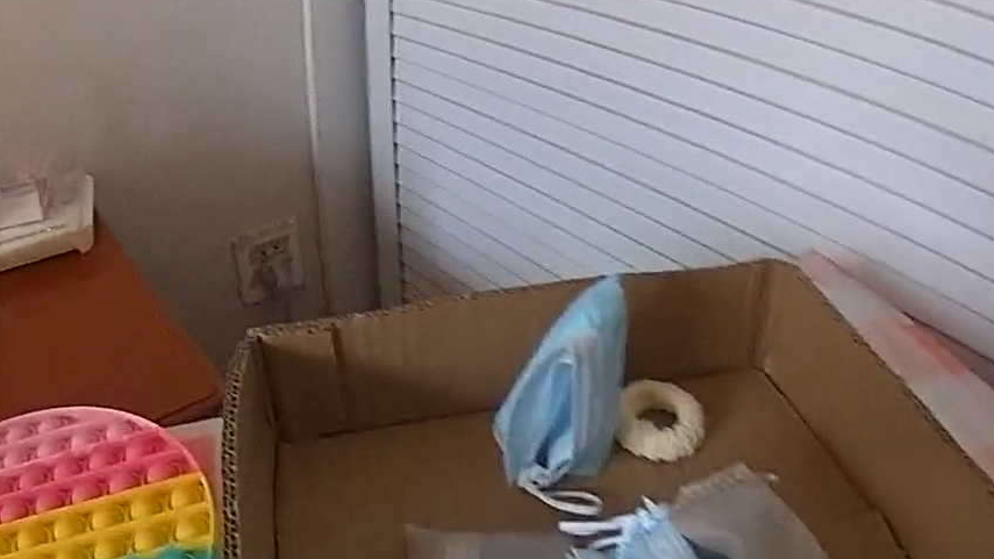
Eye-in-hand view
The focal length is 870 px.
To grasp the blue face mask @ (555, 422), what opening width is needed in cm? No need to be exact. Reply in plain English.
Close to 4 cm.

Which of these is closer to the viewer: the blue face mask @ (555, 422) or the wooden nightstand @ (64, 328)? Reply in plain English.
That's the blue face mask.

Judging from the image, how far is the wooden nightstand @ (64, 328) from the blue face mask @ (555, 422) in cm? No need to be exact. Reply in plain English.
It's about 43 cm.

